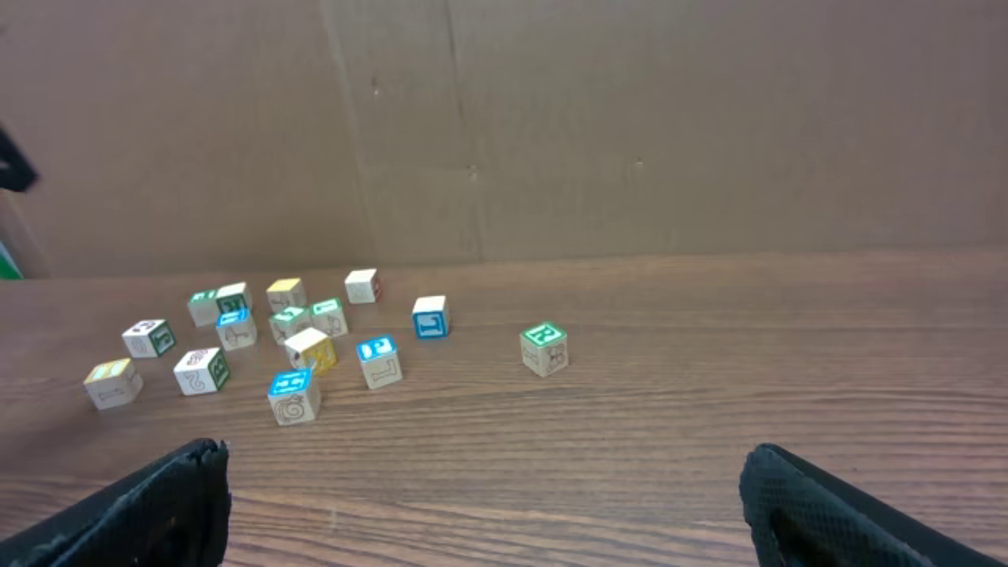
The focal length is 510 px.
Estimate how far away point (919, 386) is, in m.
0.359
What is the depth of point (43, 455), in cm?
40.9
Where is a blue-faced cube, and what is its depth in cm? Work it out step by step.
Location: (295, 396)
Edge pixels: (289, 372), (299, 420)
Apparent size = √((299 − 289)² + (420 − 372)²) = 49 px
True size ≈ 3.9 cm
Distance = focal length × true size ÷ apparent size = 510 × 3.9 ÷ 49 = 40.6 cm
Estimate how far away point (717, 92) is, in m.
0.521
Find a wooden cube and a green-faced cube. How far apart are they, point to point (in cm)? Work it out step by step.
Wooden cube: at (114, 383), depth ≈ 45.1 cm
Green-faced cube: at (544, 339), depth ≈ 41.7 cm
Offset in the image plane ≈ 38.2 cm
Depth offset = 45.1 − 41.7 = 3.4 cm
Straight-line distance = √(offset in the image plane² + depth offset²) = √(38.2² + 3.4²) = 38.4 cm
